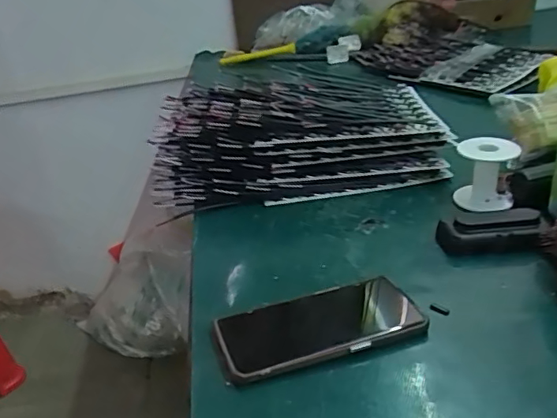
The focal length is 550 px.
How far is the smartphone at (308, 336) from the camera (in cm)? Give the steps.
Opposite edges: (219, 355), (414, 303)
Real size across the view ≈ 16.5 cm
Apparent size = √((414 − 219)² + (355 − 303)²) = 202 px
Distance = focal length × real size / apparent size = 550 × 16.5 / 202 = 44.9 cm
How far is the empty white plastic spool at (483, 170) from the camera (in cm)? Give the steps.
Opposite edges: (486, 136), (486, 212)
Real size across the view ≈ 8.5 cm
Apparent size = 212 − 136 = 76 px
Distance = focal length × real size / apparent size = 550 × 8.5 / 76 = 61.5 cm
